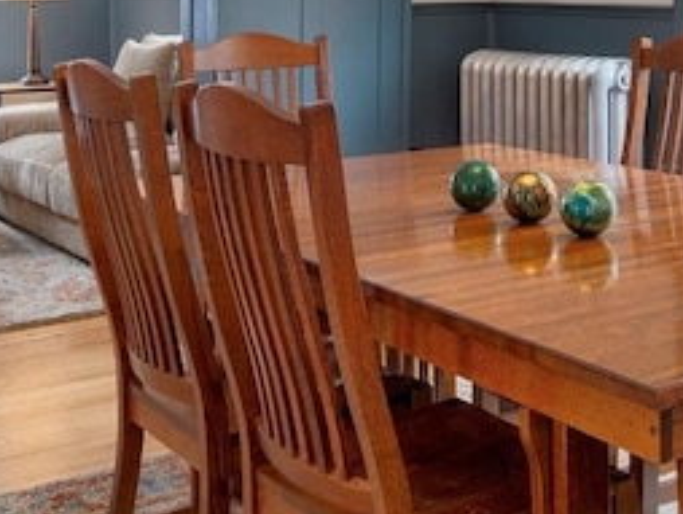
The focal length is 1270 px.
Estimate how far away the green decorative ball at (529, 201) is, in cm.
221.9
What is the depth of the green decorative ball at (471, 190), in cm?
232.2
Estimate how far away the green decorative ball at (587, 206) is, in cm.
210.9
